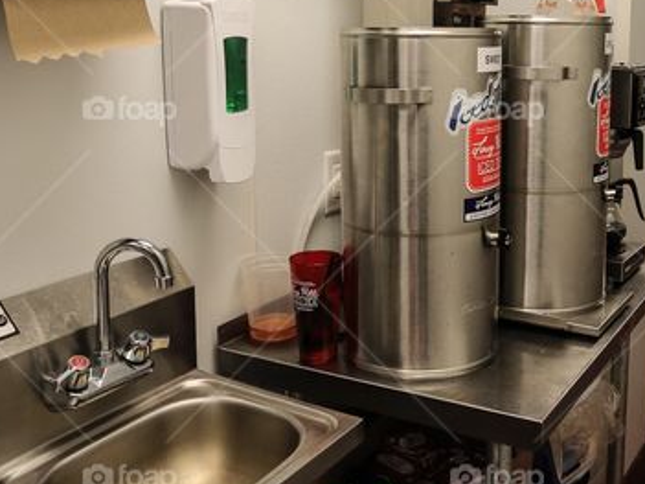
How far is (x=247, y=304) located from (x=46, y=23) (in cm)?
73

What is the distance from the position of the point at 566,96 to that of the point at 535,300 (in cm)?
44

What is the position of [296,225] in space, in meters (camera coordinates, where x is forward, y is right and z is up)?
(1.79, -0.04, 0.04)

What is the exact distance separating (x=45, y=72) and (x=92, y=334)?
16.1 inches

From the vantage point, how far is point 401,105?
135 centimetres

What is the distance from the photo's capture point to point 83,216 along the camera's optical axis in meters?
1.36

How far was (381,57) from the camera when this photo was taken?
1.35 m

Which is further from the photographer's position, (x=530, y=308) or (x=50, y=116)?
(x=530, y=308)

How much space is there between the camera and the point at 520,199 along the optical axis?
63.5 inches

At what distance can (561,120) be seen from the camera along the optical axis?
60.9 inches

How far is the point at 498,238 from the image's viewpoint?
57.6 inches

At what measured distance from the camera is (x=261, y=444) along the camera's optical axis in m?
1.45

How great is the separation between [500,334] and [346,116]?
57 cm

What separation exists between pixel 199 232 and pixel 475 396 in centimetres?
59

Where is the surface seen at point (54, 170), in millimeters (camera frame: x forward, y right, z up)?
(1304, -396, 117)

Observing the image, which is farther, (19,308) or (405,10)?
(405,10)

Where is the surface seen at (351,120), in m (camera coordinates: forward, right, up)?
(1.44, 0.06, 0.22)

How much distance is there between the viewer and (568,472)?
1.80 meters

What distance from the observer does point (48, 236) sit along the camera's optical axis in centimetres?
132

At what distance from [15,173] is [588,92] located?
40.8 inches
